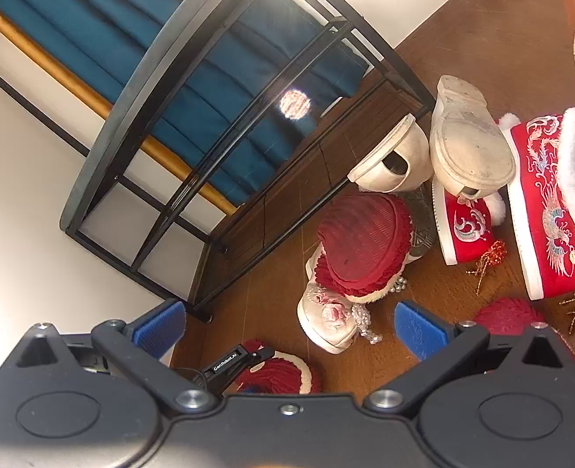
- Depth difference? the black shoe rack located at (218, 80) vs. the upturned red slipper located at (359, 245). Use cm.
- 46.6 centimetres
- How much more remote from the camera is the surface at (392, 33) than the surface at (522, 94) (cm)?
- 36.2 centimetres
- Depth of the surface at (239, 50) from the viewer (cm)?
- 75.9 centimetres
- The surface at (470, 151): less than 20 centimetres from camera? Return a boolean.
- false
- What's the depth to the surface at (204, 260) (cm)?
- 103.9 centimetres
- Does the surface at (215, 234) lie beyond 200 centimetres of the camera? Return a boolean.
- false
